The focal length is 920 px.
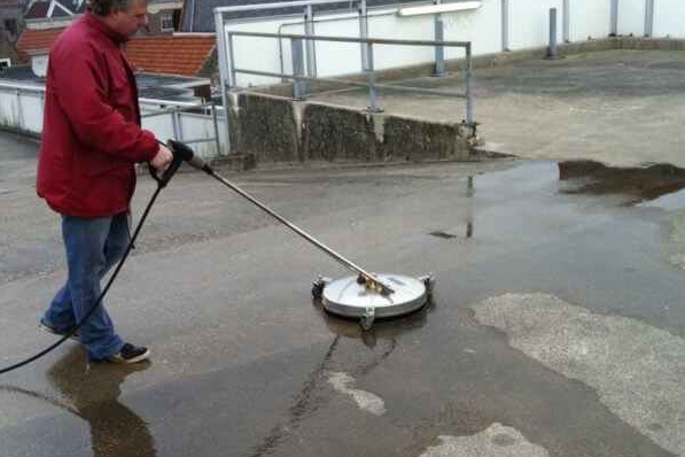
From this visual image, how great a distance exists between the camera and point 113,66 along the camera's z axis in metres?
4.08

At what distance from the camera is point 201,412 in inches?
154

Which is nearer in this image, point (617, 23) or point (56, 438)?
point (56, 438)

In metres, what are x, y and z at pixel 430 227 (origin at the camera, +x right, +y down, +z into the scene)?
(0.63, 0.00, 6.53)

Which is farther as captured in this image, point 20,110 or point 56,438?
point 20,110

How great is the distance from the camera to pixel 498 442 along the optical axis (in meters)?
3.51

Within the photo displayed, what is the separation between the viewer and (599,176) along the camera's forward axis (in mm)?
7611

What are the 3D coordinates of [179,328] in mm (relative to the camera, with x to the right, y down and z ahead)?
(-880, 542, 4901)

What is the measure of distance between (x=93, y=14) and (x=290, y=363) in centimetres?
183

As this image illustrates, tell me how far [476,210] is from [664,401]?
127 inches

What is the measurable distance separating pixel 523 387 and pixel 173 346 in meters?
1.80

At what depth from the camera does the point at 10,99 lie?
30101 mm

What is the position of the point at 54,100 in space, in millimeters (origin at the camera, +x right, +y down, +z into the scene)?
(-1285, -571, 4070)

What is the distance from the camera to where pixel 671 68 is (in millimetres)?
13429

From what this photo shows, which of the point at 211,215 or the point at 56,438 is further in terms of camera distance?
the point at 211,215

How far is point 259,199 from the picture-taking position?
8444 millimetres

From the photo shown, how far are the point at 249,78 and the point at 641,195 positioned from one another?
22.7 ft

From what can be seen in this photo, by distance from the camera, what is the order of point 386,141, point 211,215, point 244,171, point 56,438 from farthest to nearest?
1. point 244,171
2. point 386,141
3. point 211,215
4. point 56,438

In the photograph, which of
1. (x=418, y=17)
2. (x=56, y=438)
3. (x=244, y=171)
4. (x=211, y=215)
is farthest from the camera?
(x=418, y=17)

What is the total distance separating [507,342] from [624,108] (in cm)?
681

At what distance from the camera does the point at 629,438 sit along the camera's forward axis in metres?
3.49

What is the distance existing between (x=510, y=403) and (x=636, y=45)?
44.2 feet

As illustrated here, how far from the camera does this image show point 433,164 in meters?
8.94
